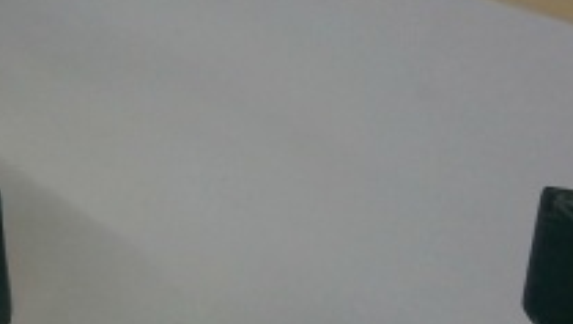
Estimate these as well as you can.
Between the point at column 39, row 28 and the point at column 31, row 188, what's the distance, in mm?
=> 132 millimeters
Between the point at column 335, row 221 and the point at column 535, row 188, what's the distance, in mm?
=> 97 millimeters
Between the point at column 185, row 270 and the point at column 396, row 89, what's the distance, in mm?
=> 160 millimeters
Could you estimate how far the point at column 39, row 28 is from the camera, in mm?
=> 353 millimeters
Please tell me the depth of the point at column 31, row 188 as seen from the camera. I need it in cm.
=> 26.7 centimeters
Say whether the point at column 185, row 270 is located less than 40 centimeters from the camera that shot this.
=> yep
